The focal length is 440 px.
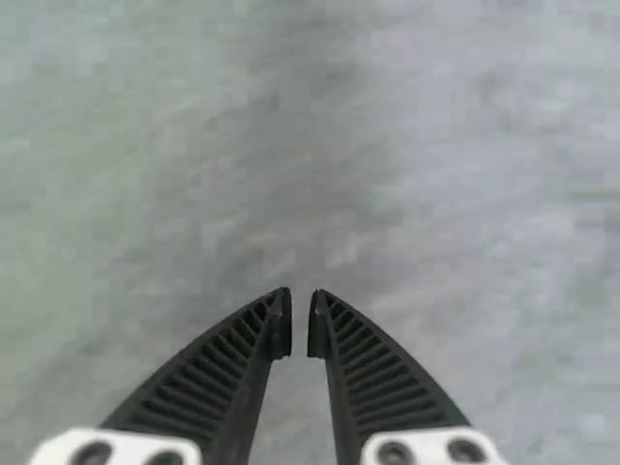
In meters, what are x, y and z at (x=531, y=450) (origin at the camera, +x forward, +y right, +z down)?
(0.154, 0.075, 0.077)

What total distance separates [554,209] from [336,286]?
0.286 feet

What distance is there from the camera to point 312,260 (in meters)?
0.155

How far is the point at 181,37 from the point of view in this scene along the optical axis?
15.9 centimetres

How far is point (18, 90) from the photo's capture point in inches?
6.00

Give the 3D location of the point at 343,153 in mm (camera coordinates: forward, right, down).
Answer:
(160, 9, -29)

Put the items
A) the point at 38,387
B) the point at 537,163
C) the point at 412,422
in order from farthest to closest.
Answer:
the point at 537,163, the point at 38,387, the point at 412,422

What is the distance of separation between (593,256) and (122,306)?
17.0 centimetres

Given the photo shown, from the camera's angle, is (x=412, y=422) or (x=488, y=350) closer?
(x=412, y=422)

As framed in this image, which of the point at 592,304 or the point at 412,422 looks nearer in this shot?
the point at 412,422

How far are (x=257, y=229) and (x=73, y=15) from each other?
0.333ft

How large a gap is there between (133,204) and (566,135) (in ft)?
0.531

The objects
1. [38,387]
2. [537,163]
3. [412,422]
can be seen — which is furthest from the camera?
[537,163]

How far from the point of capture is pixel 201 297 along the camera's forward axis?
15.0 centimetres

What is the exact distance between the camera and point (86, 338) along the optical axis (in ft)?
0.478

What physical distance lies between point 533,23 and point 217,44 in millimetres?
122

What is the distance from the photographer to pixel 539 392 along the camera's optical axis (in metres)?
0.157

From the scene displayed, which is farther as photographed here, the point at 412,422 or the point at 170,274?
the point at 170,274

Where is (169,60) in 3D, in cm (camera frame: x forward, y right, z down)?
(15.8, -5.4, -6.2)

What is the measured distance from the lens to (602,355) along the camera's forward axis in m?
0.161

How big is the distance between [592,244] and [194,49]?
0.164m

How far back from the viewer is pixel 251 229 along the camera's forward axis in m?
0.154

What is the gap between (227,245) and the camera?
0.501ft
